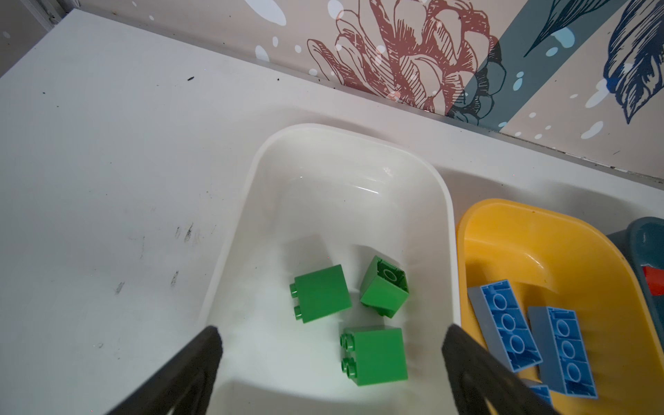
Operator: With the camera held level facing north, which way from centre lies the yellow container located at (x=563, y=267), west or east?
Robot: East
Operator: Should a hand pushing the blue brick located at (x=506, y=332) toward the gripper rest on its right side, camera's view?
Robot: Yes
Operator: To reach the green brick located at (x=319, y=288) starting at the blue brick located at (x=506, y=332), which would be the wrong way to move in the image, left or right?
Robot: Right
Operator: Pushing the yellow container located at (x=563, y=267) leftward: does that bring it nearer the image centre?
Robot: Yes
